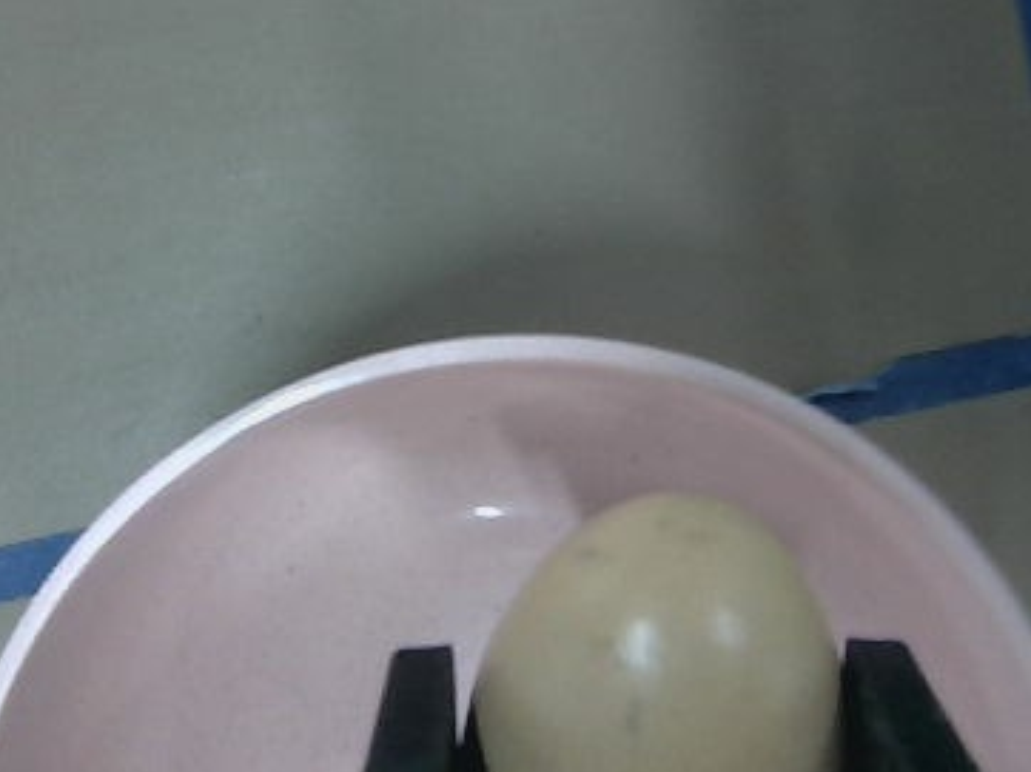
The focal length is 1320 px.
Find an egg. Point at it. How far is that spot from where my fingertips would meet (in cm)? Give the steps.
Where the fingertips would meet: pixel (645, 725), depth ~ 16.0 cm
Egg: pixel (659, 673), depth ~ 14.4 cm
Ahead = object depth - fingertip depth = 14.4 - 16.0 = -1.6 cm
Right of the fingertips ~ 0.0 cm
Down from the fingertips ~ -1.2 cm
Straight-line distance = sqrt(ahead**2 + right**2 + down**2) = sqrt((-1.6)**2 + 0.0**2 + (-1.2)**2) = 2.0 cm
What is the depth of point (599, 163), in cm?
23.5
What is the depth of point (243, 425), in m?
0.170
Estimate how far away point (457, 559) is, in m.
0.230
